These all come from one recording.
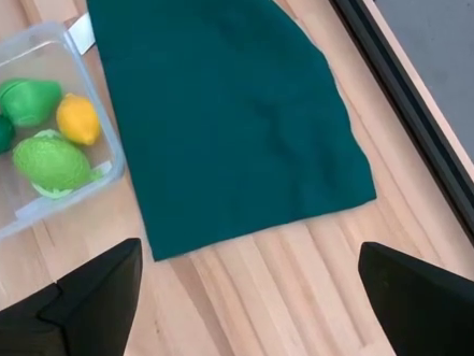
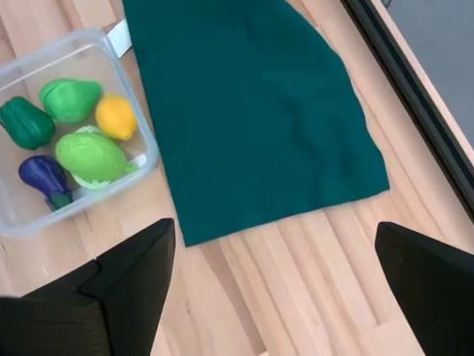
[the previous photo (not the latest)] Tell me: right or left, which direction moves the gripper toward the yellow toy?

Left

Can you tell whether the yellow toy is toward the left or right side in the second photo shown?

Left

